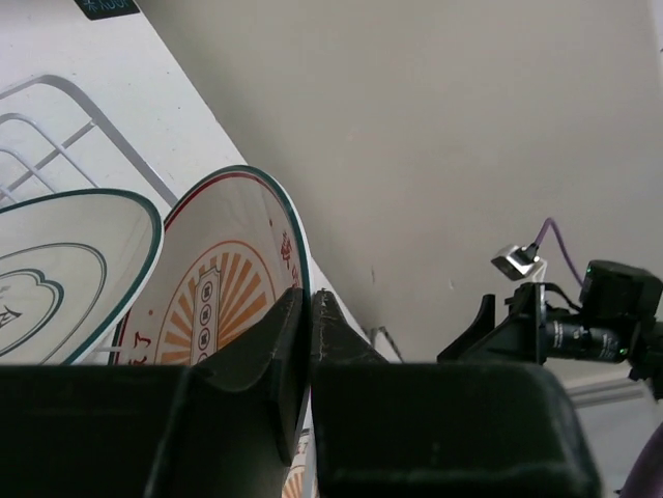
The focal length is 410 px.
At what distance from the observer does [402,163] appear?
66.7 cm

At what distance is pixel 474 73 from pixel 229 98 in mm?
373

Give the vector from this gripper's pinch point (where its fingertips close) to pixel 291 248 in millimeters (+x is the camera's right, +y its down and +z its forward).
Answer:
(-7, -18, 7)

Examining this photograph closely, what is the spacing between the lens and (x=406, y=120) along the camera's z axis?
62.9 cm

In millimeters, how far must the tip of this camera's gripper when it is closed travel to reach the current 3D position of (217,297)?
65

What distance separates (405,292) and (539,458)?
0.80 m

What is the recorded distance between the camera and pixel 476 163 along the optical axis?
64.9 cm

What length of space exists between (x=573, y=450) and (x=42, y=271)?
225 mm

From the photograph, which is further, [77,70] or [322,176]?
[322,176]

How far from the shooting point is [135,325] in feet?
0.73

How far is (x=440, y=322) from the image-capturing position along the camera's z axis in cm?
84.6

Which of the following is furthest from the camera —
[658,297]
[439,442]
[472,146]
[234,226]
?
[472,146]

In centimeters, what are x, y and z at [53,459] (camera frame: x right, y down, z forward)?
(-2.0, 1.5, 3.0)

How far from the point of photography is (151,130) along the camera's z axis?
45.8 cm

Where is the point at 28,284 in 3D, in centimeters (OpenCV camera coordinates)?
(-13.9, 1.5, 19.0)

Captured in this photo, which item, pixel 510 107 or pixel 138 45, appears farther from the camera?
pixel 510 107

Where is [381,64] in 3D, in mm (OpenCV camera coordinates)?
(84, -273, 588)

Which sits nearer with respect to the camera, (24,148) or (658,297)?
(24,148)

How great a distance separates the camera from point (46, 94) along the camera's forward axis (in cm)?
35.2

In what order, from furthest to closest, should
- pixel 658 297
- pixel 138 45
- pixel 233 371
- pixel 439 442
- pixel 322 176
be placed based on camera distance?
pixel 322 176, pixel 138 45, pixel 658 297, pixel 233 371, pixel 439 442

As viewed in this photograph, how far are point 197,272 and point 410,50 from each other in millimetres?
507

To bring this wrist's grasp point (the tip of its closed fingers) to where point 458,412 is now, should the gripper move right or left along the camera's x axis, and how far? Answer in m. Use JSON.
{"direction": "right", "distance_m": 0.016}

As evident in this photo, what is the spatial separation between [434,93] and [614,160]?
0.29 meters

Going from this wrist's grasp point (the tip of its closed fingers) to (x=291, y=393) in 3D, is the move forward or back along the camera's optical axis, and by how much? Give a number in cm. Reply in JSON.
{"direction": "back", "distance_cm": 5.8}

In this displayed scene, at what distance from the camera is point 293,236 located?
0.15 m

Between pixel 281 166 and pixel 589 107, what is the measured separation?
47.3 cm

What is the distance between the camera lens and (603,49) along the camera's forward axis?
53.2cm
